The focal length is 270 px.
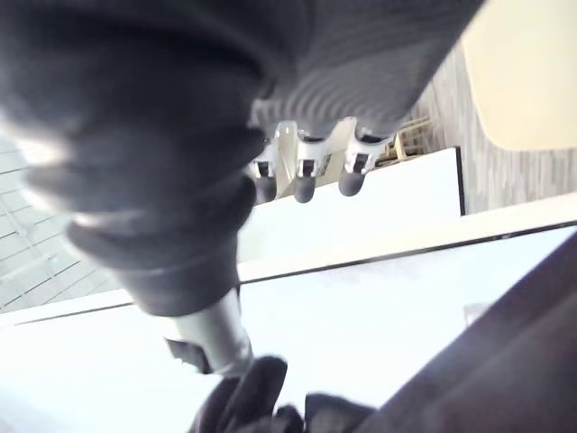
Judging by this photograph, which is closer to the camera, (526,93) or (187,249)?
(187,249)

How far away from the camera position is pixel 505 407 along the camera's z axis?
0.248 feet

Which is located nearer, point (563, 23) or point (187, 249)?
point (187, 249)

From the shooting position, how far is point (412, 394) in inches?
2.89

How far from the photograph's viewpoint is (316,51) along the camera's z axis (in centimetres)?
6.4

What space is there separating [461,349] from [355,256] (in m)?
0.47

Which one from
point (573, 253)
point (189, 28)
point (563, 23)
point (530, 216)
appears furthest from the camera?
point (530, 216)

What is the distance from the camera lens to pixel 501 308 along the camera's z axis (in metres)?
0.07

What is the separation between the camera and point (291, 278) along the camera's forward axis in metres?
0.57

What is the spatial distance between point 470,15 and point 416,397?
0.319 ft

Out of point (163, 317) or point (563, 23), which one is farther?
point (563, 23)

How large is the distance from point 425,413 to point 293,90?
0.09 m

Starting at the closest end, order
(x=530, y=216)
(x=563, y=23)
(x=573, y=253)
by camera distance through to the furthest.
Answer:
1. (x=573, y=253)
2. (x=563, y=23)
3. (x=530, y=216)

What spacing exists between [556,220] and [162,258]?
0.57 meters

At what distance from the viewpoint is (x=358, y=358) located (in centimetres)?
63.4

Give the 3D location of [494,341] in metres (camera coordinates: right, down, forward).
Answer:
(0.054, 0.029, 0.068)

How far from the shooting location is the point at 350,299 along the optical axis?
0.56m

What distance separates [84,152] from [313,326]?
62.9cm

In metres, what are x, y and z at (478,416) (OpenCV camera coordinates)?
(0.058, 0.055, 0.078)

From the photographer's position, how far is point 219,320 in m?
0.07

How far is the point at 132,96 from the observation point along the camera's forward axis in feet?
0.15

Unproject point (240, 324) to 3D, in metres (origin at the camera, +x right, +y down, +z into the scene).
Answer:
(-0.013, 0.031, 0.088)

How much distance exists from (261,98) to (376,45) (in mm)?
31
